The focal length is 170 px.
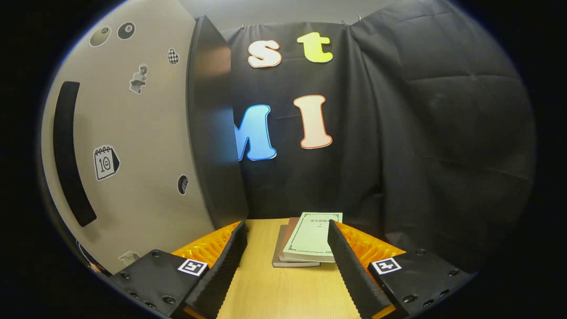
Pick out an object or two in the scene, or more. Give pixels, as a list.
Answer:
- table (285, 297)

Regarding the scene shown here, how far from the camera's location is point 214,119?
1.476ft

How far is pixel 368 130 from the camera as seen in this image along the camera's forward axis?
78.0 centimetres

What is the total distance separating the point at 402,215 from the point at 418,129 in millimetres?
453

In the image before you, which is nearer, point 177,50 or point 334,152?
point 177,50

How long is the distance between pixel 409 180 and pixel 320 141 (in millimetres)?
506

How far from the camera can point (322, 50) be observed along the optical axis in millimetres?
805

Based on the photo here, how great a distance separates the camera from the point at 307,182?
0.887 meters

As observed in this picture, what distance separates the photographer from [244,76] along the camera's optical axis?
81.5 centimetres

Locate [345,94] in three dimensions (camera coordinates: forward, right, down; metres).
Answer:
(0.823, 0.348, -0.409)

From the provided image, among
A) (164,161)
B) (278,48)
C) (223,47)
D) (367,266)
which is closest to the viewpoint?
(367,266)

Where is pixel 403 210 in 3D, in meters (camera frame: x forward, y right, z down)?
(0.601, 0.556, 0.275)

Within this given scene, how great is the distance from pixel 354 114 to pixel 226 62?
0.698 meters

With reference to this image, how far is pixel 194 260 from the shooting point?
0.073m

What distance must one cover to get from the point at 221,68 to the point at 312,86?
513 millimetres

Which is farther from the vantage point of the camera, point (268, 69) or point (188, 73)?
point (268, 69)

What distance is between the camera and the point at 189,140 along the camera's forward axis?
325 millimetres

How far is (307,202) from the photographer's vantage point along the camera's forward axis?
903 mm
